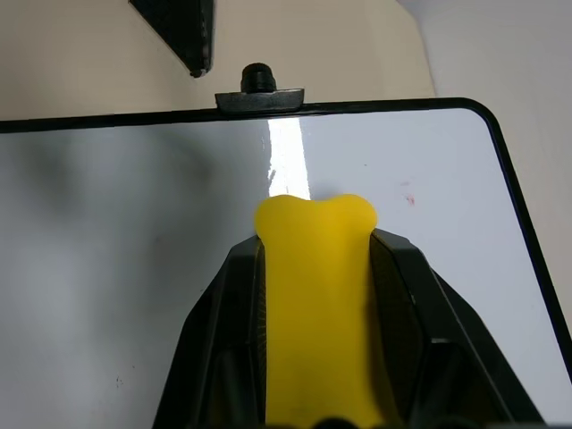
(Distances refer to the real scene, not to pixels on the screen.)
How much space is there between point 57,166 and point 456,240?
0.418 ft

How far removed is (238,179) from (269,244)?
3.0 centimetres

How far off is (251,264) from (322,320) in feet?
0.07

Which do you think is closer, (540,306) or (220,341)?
(220,341)

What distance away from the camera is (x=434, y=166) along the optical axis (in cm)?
12.1

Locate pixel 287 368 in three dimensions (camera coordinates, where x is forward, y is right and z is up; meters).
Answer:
(0.081, 0.001, -0.036)

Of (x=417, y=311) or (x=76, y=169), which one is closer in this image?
(x=417, y=311)

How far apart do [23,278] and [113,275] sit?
0.081 feet

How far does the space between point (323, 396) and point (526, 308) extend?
0.07m

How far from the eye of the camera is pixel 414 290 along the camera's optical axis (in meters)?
0.07

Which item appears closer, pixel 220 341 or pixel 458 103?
pixel 220 341

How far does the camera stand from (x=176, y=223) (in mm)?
108

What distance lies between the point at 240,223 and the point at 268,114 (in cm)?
3.9

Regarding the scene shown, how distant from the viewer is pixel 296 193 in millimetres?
116

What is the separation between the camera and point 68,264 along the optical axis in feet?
0.33

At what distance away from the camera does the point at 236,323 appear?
6.4 cm

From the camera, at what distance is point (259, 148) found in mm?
118

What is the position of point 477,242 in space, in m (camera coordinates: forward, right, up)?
(0.113, 0.063, -0.009)

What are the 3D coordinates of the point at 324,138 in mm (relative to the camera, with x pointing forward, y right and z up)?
(121, 15, 26)

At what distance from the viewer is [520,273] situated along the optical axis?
0.362ft

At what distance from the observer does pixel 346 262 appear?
9.2 centimetres
